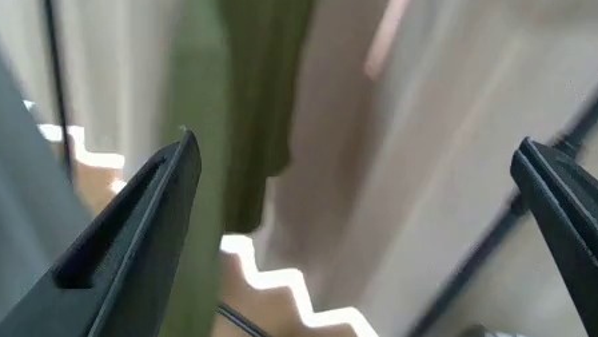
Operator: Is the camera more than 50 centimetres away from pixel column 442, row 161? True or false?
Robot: true
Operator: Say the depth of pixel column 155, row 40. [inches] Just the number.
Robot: 33
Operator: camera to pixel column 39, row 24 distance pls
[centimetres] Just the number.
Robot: 95
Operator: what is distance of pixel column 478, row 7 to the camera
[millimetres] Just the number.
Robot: 551
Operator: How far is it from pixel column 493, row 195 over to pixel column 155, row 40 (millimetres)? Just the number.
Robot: 675
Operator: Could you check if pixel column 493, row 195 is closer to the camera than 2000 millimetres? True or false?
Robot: true
